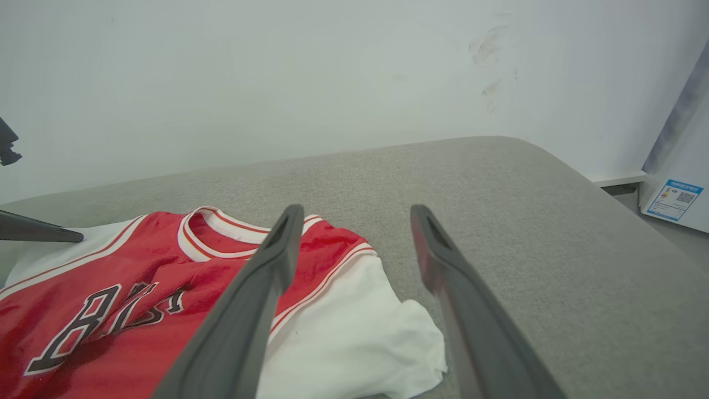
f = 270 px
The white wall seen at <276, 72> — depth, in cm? roughly 55.6 cm
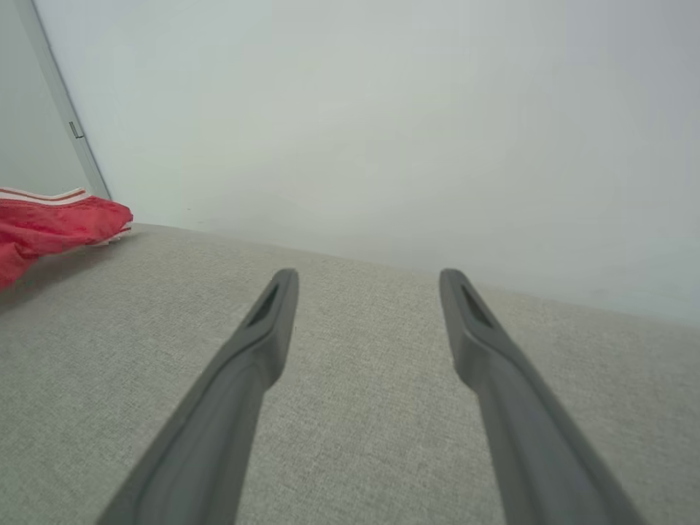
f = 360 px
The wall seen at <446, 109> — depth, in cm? roughly 45.0 cm
